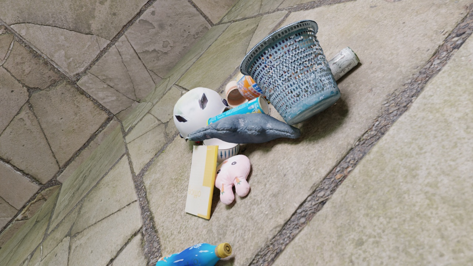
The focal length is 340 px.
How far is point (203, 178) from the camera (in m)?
0.990
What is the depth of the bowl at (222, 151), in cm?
106.5
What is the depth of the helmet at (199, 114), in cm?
131.9
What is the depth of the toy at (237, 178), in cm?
94.0
